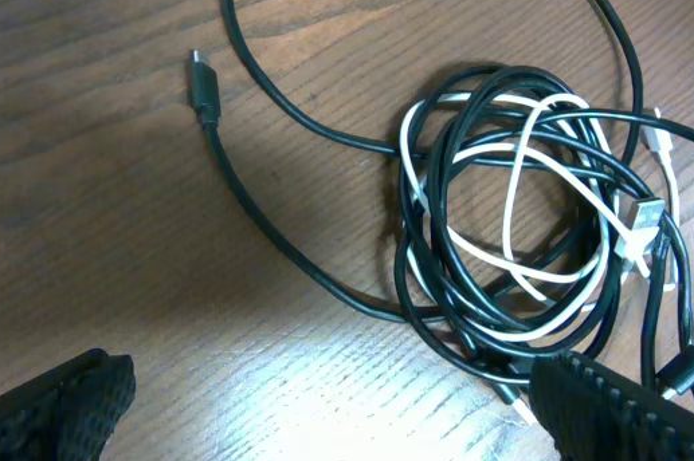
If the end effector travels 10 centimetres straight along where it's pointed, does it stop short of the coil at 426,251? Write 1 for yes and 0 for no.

0

